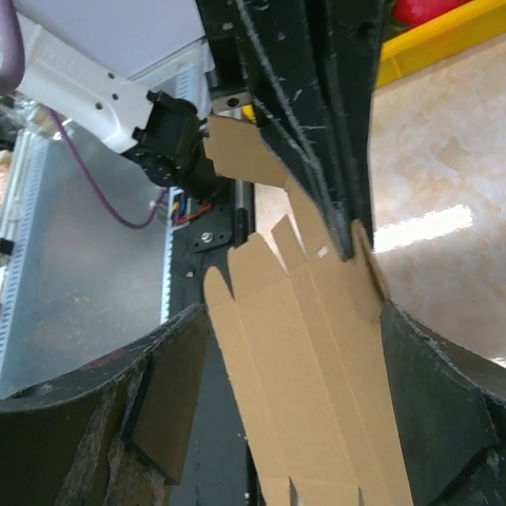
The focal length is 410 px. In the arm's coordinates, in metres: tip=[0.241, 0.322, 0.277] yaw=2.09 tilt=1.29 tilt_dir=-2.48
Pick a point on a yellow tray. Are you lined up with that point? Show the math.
Yellow tray: pixel (478, 21)
Going straight down, the gripper lands at: (421, 378)
Error right in the image ≈ 0.099 m
Error up in the image ≈ 0.345 m
Image right, in the arm's axes = (cos(yaw), sin(yaw)) = (cos(2.09), sin(2.09)) = (-0.496, 0.868)
Image up, in the arm's axes = (-sin(yaw), cos(yaw)) = (-0.868, -0.496)
Move = error right × image right + error up × image up = 0.099 × (-0.496, 0.868) + 0.345 × (-0.868, -0.496) = (-0.349, -0.085) m
Target = tip + move = (0.241, 0.322) + (-0.349, -0.085) = (-0.108, 0.237) m
Length of the move = √((-0.349)² + (-0.085)²) = 0.359 m
Lined up (within 0.02 m)? 0.359 ≥ 0.02, so no
